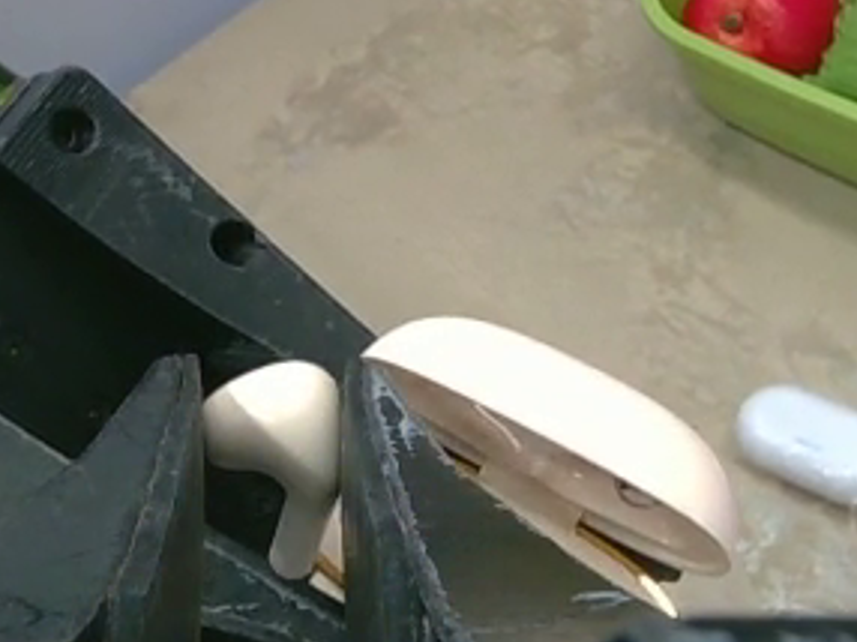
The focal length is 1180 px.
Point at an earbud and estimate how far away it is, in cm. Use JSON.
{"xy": [274, 421], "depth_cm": 13.9}
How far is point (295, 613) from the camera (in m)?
0.160
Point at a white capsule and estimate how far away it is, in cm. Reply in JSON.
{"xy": [798, 436], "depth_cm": 48.6}
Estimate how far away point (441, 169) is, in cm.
67.9
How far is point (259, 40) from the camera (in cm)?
81.0
